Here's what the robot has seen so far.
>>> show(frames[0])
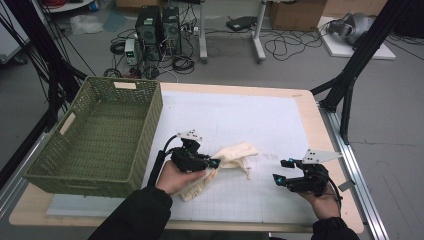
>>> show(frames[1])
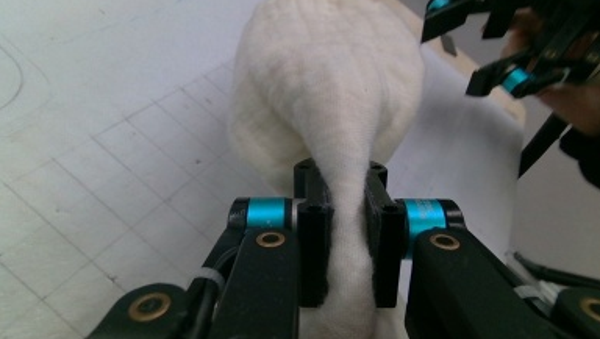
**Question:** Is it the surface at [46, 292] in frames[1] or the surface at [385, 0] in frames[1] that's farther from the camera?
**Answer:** The surface at [385, 0] in frames[1].

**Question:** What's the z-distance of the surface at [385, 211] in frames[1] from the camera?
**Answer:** ~3.0in.

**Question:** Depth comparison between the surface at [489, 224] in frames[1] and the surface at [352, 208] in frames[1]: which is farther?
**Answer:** The surface at [489, 224] in frames[1].

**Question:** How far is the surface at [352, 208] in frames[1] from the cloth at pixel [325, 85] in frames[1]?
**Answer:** ~1.4in.

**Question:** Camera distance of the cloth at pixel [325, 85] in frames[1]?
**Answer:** ~3.9in.

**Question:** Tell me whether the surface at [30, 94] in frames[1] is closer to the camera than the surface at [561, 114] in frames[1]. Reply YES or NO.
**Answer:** YES.

